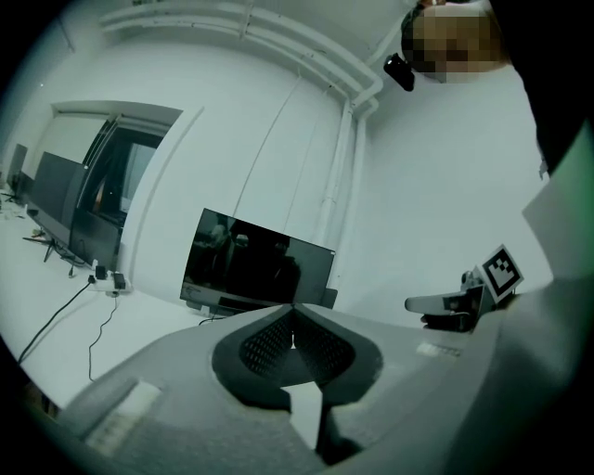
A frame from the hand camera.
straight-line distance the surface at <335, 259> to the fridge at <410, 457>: not in view
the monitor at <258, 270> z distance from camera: 0.550 metres
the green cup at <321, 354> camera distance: not in view
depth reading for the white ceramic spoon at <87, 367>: white ceramic spoon not visible
